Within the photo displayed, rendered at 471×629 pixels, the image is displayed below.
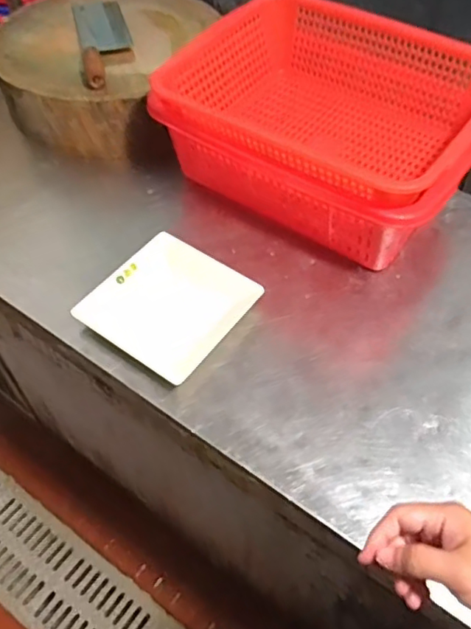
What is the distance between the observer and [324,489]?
66.0 cm

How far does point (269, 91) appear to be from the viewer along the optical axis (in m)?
1.015

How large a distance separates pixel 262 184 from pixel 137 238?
21.0cm

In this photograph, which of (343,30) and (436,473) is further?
(343,30)

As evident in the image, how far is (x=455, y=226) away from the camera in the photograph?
0.921 metres

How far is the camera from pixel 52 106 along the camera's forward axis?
0.947m

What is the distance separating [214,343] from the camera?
0.753m

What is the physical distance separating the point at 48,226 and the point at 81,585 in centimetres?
86.7

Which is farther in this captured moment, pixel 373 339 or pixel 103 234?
pixel 103 234

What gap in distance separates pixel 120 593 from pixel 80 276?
2.761 ft

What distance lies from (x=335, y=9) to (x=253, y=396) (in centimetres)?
62.3

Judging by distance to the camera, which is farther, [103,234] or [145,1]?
[145,1]

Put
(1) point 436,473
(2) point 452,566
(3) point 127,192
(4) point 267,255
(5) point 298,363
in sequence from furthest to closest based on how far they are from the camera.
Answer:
(3) point 127,192
(4) point 267,255
(5) point 298,363
(1) point 436,473
(2) point 452,566

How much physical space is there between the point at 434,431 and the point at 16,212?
728 millimetres

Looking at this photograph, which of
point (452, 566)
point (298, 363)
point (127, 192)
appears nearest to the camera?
point (452, 566)

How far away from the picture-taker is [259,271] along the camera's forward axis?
84.9 cm

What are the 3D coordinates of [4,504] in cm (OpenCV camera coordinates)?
(-57.0, 47.0, 147.6)

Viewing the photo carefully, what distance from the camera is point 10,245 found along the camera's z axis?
2.992 feet

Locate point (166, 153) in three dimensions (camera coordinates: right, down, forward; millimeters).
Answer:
(-115, -270, 970)

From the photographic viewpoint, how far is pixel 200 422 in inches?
27.84

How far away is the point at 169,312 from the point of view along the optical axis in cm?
77.7

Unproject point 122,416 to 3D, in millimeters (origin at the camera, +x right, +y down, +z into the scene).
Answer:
(-172, 155, 901)

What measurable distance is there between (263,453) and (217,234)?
36.2cm
